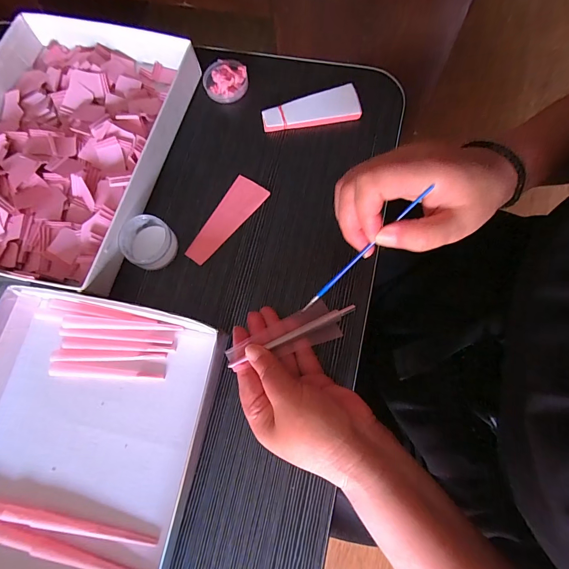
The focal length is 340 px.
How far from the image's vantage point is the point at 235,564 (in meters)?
0.283

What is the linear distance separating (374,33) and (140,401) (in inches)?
28.24

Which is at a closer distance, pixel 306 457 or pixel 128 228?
pixel 306 457

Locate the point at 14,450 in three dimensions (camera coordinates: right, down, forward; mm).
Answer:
(-251, 154, 315)

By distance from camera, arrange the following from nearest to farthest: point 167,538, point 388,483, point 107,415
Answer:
point 388,483 < point 167,538 < point 107,415

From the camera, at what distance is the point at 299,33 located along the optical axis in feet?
2.157

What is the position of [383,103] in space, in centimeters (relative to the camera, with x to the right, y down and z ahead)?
(11.2, -20.5, 38.3)

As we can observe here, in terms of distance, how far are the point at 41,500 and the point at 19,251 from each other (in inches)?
9.27

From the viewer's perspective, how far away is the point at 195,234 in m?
0.367

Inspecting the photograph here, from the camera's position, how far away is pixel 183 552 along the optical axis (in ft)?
0.940

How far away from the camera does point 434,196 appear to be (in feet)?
0.736

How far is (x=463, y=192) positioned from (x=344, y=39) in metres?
0.590

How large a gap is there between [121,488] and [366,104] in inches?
18.17

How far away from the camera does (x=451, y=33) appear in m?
0.616

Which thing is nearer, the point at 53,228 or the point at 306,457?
the point at 306,457

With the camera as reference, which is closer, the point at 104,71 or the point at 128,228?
the point at 128,228

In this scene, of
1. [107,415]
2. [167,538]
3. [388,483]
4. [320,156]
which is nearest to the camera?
[388,483]

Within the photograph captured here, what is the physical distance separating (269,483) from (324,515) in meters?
0.053

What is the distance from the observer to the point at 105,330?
0.329 m

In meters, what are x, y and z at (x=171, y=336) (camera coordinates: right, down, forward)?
(-0.111, 0.051, 0.332)

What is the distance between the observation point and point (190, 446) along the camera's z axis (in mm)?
305

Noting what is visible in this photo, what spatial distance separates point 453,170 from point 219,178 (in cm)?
25.5

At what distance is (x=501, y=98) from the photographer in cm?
109.7
